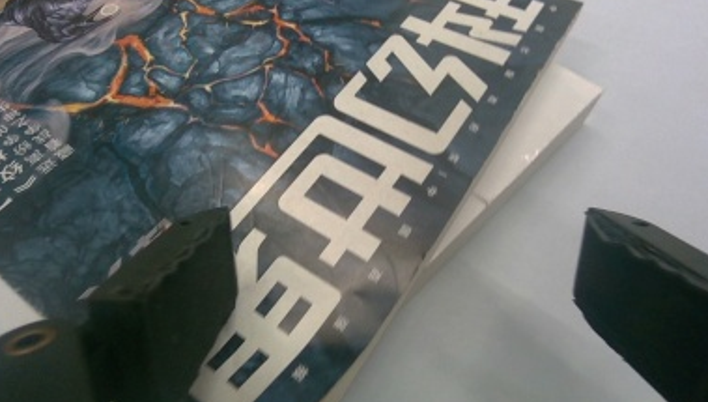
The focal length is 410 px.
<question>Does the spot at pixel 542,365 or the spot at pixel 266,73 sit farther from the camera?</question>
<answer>the spot at pixel 266,73</answer>
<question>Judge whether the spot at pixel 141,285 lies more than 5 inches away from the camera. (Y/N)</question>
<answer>N</answer>
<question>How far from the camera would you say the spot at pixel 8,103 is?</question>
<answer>5.5 inches</answer>
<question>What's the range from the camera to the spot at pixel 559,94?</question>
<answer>5.4 inches</answer>
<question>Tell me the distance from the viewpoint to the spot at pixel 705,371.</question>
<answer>2.3 inches</answer>
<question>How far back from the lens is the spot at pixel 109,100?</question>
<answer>5.4 inches</answer>
